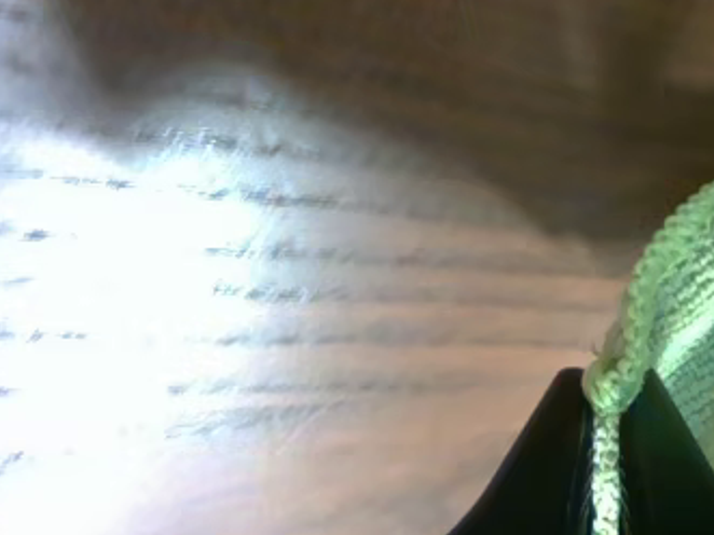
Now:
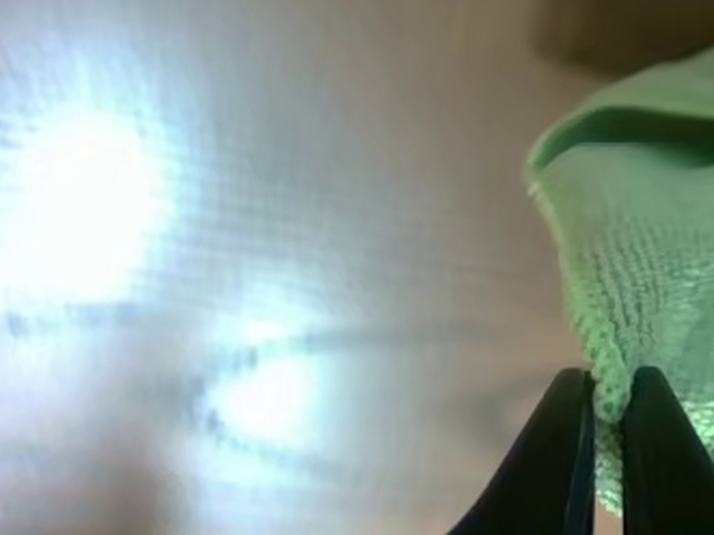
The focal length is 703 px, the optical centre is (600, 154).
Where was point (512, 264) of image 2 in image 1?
[477, 274]
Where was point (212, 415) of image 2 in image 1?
out of view
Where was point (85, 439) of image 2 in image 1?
out of view
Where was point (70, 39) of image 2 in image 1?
out of view
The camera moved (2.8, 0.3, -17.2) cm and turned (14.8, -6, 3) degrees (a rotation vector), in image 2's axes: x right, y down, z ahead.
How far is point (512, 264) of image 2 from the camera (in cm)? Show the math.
Match in image 1: (477, 274)
Lens distortion: small
Without the rotation = (477, 274) rotated by (-14.8, 6, -3) degrees = (557, 476)
Parallax in y = 476 - 264 = 212 px
Pixels from centre = 476 - 154 = 322 px
Depth = (focal length * move down - pixels from centre * move ahead) / parallax = (703 * 0.3 - 322 * (-17.2)) / 212 = (210.9 - (-5538.4)) / 212 = 5749.3 / 212 = 27.1 cm
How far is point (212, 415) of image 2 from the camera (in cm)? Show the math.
Match in image 1: out of view, so can't triangulate
Depth ≈ 25.2 cm
